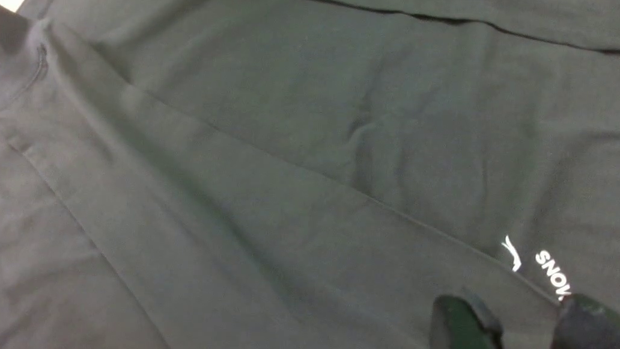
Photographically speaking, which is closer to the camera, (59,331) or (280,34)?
(59,331)

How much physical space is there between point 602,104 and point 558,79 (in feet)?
0.117

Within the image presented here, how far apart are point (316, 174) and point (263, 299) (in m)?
0.097

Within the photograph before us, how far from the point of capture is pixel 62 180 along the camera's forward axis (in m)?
0.411

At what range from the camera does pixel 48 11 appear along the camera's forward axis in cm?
48.2

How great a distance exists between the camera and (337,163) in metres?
0.399

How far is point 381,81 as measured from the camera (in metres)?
0.426

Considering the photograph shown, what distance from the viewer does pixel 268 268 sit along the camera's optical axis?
369 millimetres

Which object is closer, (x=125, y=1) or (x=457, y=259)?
(x=457, y=259)

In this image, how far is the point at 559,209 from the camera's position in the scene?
0.373 m

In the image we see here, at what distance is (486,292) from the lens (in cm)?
35.3

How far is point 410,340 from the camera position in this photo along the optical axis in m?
0.342

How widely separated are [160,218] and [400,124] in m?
0.189

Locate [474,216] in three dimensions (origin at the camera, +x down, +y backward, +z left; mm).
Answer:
(29, -375, -114)

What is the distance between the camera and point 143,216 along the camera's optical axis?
394 millimetres

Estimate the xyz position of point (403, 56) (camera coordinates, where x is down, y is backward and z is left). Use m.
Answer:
(-0.093, -0.434, -0.074)

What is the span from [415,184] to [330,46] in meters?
0.136

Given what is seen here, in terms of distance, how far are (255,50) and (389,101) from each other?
0.117 m

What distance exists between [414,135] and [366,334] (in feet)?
0.492

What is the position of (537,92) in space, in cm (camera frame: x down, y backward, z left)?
(-6.1, -41.1, -17.0)

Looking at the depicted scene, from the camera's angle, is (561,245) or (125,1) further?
(125,1)
